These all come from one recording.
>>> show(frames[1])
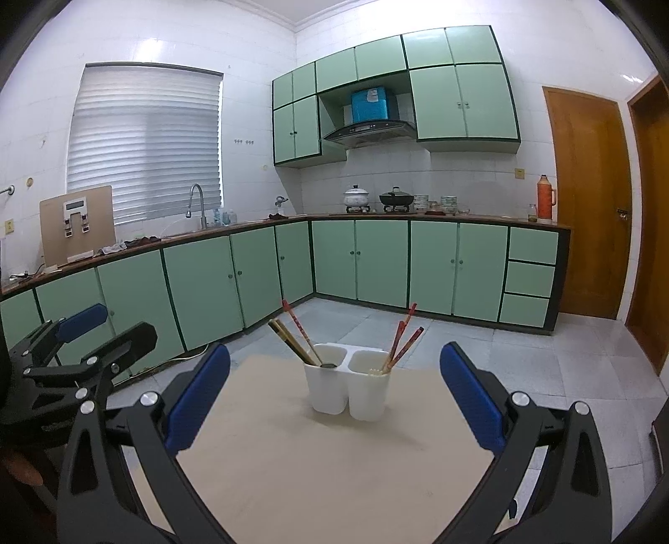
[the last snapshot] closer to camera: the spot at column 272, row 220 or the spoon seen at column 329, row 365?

the spoon seen at column 329, row 365

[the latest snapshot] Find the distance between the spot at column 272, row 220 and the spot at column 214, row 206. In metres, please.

0.57 m

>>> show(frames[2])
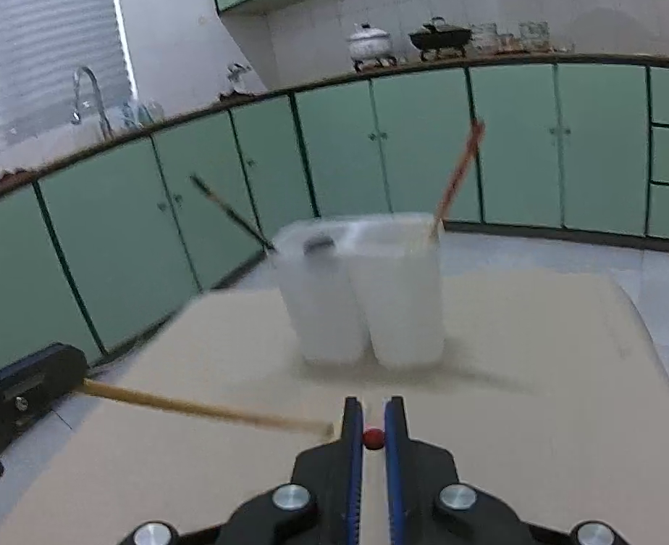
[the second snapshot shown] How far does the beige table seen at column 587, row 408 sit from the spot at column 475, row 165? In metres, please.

1.66 m

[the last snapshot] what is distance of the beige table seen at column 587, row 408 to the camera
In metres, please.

0.30 m

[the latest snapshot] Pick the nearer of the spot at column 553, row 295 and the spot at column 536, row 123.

the spot at column 553, row 295

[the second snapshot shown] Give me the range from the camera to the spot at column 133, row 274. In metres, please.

1.58 m

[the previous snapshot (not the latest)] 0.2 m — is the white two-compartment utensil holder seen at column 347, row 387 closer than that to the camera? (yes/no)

no

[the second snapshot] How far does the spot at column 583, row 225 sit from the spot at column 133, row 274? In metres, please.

1.80 m

